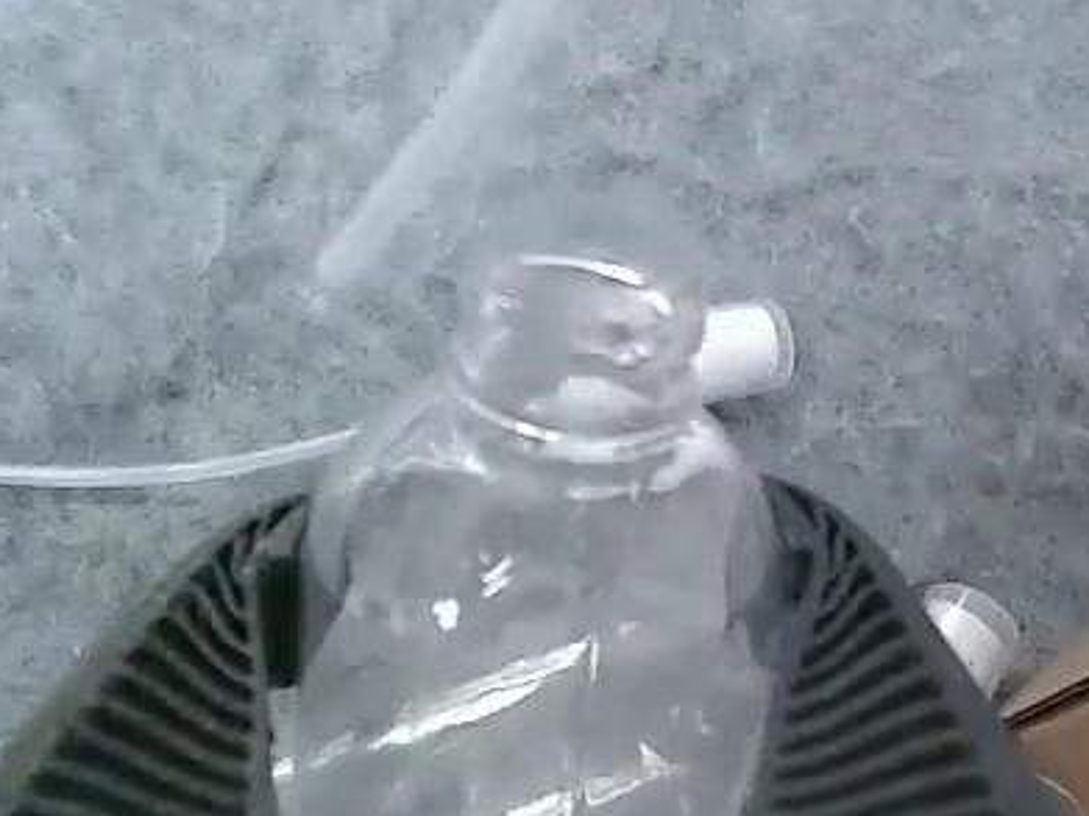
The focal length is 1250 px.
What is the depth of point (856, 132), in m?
0.29
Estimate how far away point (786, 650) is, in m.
0.11
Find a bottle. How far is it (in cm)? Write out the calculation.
Location: (547, 566)
Opposite edges: (304, 605), (784, 605)
Apparent size = 784 - 304 = 480 px
Physical size ≈ 4.6 cm
Distance from the camera = focal length × physical size / apparent size = 1250 × 4.6 / 480 = 12.0 cm
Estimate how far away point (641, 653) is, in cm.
12.0
